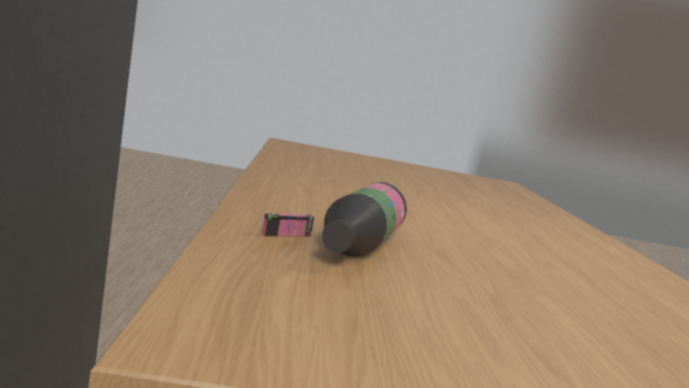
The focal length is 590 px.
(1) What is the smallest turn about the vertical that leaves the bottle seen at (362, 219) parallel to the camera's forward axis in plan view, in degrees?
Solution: 15 degrees
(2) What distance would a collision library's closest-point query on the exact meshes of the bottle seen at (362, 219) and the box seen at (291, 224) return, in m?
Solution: 0.02m
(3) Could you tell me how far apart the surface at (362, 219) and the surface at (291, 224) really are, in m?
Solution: 0.09m
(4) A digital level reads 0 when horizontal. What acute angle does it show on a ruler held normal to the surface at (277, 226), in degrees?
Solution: 0 degrees
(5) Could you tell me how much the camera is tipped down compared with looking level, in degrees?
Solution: 11 degrees
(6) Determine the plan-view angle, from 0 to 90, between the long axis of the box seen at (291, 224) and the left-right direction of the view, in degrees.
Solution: 34 degrees
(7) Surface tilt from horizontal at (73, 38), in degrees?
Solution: 90 degrees
